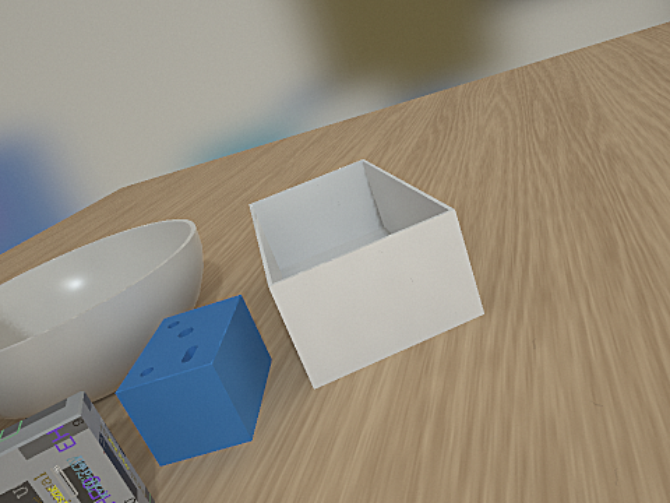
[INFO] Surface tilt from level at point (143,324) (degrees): 68°
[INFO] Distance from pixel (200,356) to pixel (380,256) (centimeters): 9 cm
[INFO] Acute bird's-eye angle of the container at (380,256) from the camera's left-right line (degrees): 78°
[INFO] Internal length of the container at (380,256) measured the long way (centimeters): 16 cm
